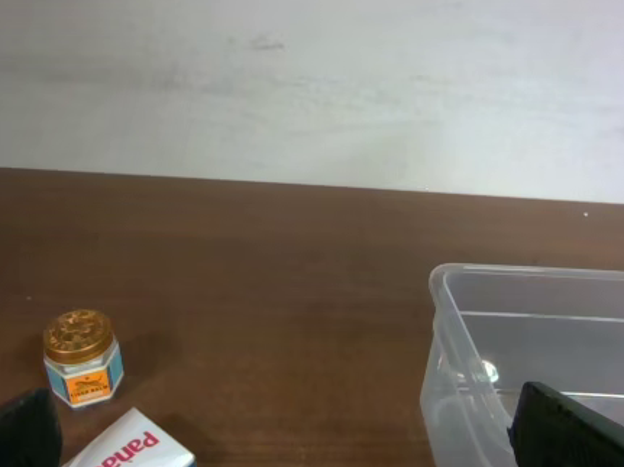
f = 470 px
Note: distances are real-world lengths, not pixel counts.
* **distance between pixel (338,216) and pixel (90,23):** 0.363 metres.
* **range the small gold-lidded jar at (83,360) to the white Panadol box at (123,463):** 0.071 metres.
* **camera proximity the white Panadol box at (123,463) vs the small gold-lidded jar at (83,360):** The white Panadol box.
